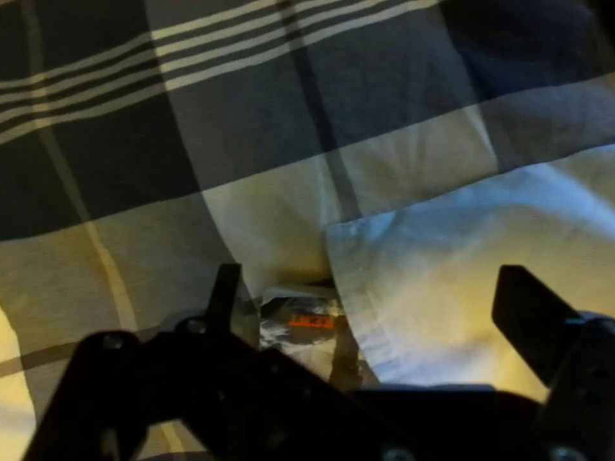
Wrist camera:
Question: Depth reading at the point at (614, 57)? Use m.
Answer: roughly 0.260 m

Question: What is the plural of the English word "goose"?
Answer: Geese

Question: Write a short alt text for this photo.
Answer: A robot gripper reaches toward a small packet on checked fabric beside a pale piece of cloth.

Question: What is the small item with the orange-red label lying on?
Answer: It is lying on the checked fabric.

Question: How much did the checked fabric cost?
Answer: Can't tell from the photo.

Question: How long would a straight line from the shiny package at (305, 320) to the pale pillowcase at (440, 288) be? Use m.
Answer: roughly 0.072 m

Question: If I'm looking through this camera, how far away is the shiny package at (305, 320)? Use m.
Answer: roughly 0.255 m

